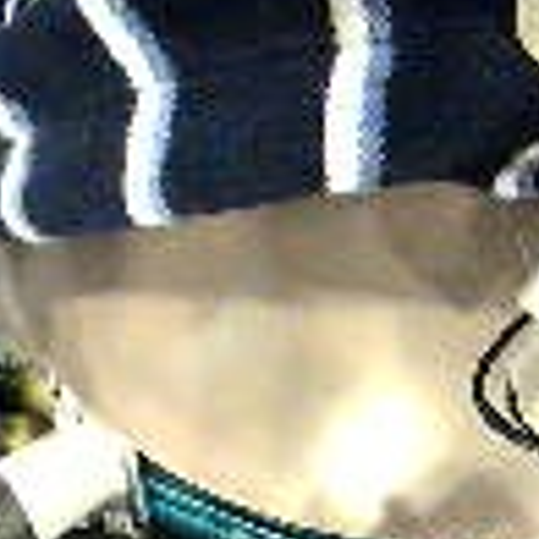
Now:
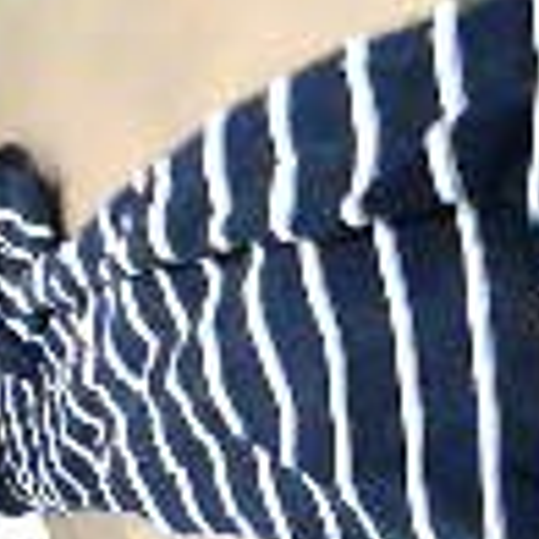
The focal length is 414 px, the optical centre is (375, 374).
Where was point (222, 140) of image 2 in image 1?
moved
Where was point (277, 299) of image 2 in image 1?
out of view
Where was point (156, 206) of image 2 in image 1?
moved
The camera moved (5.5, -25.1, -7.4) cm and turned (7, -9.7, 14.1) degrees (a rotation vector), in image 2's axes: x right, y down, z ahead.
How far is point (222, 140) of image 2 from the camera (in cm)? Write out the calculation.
Match in image 1: it moved, so can't triangulate
Depth by eye ≈ 13.2 cm
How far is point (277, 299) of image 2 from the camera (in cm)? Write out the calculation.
Match in image 1: out of view, so can't triangulate
Depth by eye ≈ 15.5 cm
